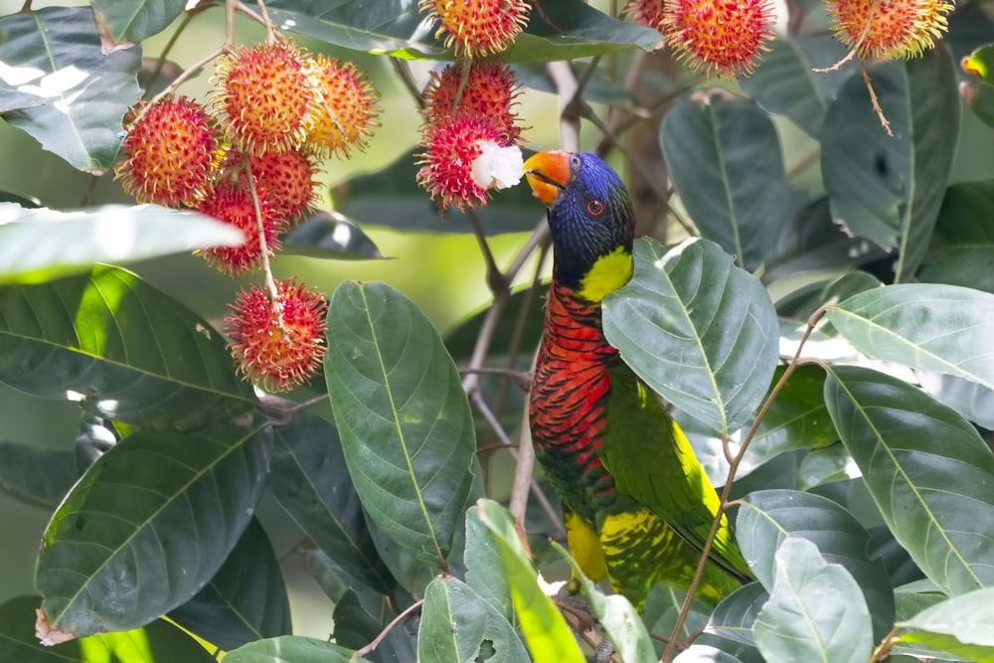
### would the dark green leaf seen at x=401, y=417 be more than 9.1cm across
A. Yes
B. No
B

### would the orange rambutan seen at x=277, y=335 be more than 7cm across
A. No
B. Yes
A

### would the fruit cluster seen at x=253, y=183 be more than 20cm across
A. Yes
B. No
B

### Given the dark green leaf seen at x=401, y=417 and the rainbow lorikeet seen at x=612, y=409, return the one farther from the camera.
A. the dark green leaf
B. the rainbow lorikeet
B

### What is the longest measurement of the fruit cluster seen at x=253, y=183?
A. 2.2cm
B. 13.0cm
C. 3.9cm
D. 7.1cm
B

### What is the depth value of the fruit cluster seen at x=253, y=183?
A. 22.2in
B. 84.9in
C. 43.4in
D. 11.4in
A

